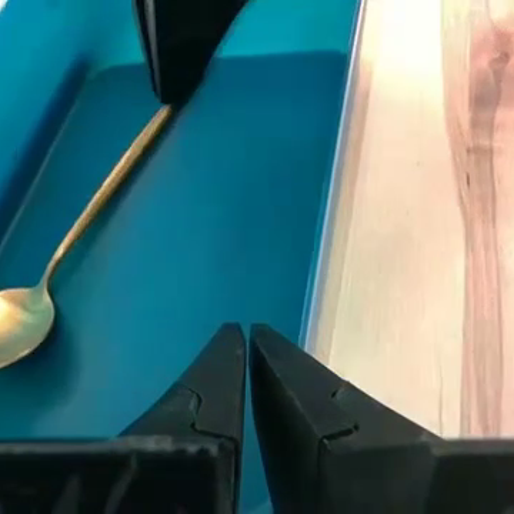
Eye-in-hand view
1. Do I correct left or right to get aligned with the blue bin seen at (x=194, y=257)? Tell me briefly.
My answer: left.
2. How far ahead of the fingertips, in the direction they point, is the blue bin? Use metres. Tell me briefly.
Roughly 0.10 meters.
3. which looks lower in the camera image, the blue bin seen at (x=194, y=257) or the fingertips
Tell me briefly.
In the camera image, the fingertips appear lower than the blue bin seen at (x=194, y=257).
